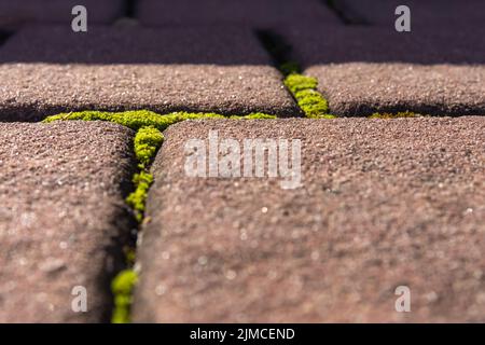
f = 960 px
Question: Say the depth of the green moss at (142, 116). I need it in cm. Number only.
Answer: 44.2

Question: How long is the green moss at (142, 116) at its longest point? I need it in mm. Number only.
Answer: 105

